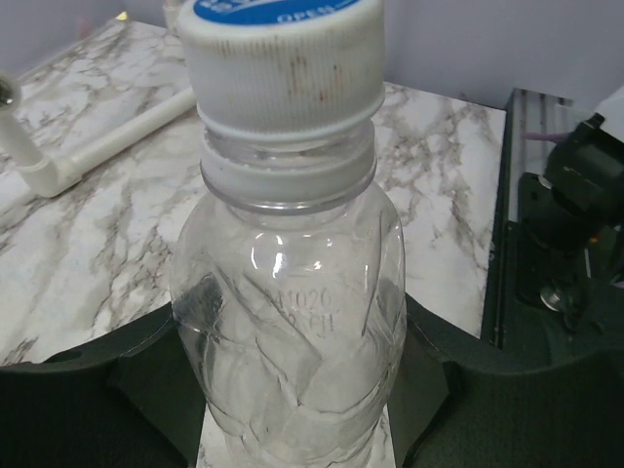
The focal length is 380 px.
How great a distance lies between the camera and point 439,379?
0.072 m

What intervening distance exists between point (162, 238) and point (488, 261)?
0.358 m

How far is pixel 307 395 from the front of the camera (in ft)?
0.261

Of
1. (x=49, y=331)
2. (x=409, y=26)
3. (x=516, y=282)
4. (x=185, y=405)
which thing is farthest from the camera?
(x=409, y=26)

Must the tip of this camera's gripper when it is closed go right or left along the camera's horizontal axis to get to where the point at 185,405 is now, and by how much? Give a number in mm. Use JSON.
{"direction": "left", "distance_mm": 30}

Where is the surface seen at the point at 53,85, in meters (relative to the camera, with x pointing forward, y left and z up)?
(0.578, 0.401, 0.235)

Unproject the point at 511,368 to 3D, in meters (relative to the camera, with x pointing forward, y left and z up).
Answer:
(0.066, -0.034, -0.023)

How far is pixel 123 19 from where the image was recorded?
28.99 inches

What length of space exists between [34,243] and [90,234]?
5.6cm

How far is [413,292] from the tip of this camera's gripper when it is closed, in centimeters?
26.7

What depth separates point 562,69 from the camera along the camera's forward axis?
579 millimetres

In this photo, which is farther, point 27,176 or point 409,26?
point 409,26

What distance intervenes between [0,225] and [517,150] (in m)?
0.650

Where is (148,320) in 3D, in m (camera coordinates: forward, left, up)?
(0.101, 0.044, -0.022)

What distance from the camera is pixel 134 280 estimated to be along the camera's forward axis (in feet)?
1.248

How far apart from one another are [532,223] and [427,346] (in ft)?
1.347

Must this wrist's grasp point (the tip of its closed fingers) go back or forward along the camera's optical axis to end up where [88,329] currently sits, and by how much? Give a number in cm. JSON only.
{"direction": "forward", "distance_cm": 19.8}

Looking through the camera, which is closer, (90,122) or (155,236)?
(155,236)

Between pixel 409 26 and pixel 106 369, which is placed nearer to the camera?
pixel 106 369

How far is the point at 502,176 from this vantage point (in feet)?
1.655

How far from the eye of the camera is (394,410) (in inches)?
4.53

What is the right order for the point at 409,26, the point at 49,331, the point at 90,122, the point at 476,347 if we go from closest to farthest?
the point at 476,347, the point at 49,331, the point at 90,122, the point at 409,26

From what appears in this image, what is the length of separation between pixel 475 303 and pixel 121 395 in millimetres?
373

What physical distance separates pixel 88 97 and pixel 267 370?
0.633 metres

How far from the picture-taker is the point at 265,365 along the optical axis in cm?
7.8

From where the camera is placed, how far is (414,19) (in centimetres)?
59.1

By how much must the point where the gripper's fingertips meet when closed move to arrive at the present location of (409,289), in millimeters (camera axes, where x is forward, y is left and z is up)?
(243, -104, -33)
